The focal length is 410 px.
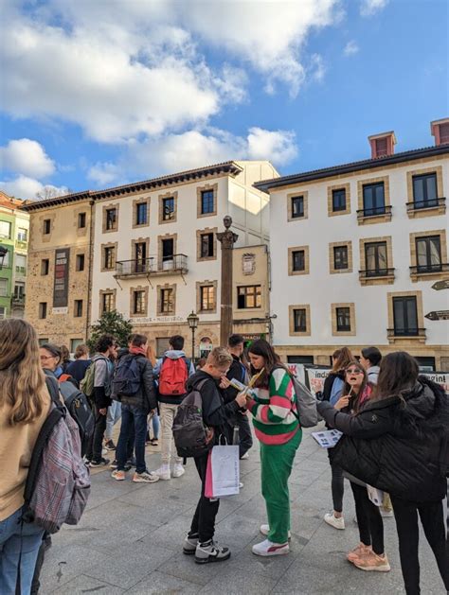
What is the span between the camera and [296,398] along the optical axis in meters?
3.73

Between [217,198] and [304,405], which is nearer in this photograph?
[304,405]

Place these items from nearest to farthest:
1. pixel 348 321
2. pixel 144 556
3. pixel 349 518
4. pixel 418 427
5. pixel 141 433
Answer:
pixel 418 427 < pixel 144 556 < pixel 349 518 < pixel 141 433 < pixel 348 321

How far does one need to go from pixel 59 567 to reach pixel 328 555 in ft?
7.37

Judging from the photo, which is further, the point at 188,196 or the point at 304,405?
the point at 188,196

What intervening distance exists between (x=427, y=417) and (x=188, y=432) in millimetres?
1744

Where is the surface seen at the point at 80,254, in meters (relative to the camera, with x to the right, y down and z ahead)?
(-11.51, -3.42, 32.56)

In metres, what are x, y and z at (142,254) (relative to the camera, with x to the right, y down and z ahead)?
(-6.06, -3.15, 30.05)

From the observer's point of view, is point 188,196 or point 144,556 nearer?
point 144,556

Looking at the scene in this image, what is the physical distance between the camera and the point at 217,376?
352cm

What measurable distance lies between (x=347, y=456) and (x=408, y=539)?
0.61m

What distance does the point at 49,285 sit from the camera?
33562 millimetres

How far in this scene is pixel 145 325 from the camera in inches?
1130

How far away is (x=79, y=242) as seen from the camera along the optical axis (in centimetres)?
3266

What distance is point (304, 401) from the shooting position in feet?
12.2

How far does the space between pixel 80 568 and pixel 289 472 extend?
6.10ft

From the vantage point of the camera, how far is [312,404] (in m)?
3.74

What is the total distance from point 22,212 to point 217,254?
89.8 ft

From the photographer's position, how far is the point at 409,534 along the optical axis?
2.62 metres

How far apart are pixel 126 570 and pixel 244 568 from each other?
3.10ft

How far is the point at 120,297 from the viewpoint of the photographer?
3008 cm

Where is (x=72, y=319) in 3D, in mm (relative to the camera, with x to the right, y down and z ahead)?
(-11886, 1703, 31750)

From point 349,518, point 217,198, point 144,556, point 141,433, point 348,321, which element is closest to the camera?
point 144,556
